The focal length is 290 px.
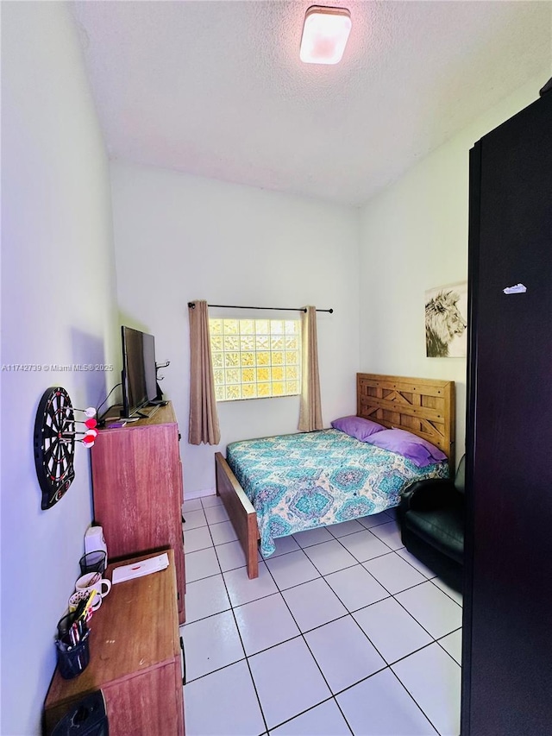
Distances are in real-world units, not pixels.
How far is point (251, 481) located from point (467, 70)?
3.21m

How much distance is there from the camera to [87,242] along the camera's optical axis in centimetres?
161

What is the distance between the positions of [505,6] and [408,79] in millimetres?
528

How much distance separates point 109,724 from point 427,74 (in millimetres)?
3511

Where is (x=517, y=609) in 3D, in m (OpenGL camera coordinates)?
(0.68, -0.68, -0.81)

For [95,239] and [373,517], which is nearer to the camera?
[95,239]

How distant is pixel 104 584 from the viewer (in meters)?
1.21

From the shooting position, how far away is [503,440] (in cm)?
85

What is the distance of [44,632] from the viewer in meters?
0.82

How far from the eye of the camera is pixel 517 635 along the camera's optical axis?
810mm

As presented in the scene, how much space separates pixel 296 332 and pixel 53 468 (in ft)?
9.66

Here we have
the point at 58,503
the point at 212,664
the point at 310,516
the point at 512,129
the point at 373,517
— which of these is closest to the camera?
the point at 512,129

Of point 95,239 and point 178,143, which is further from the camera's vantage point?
point 178,143

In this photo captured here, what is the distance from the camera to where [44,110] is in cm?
102

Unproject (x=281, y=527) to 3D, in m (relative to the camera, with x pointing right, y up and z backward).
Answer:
(0.04, -1.15, -2.07)

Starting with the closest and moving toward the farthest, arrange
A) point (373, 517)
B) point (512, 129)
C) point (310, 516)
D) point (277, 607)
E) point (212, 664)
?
point (512, 129), point (212, 664), point (277, 607), point (310, 516), point (373, 517)

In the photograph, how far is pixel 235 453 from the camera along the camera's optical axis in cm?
289

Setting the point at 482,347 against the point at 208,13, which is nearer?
the point at 482,347

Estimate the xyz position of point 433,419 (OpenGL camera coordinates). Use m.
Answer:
(1.50, -0.49, -2.72)

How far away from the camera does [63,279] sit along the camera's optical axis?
1.16 m

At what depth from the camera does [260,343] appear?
3.43 metres

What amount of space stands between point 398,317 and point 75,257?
2976mm

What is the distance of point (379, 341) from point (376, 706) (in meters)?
2.99
